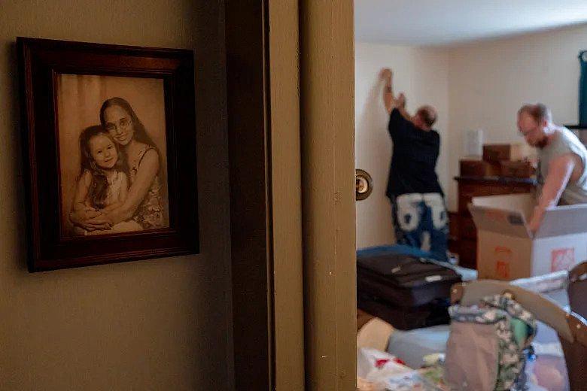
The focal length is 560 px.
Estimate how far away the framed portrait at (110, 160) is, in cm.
69.4
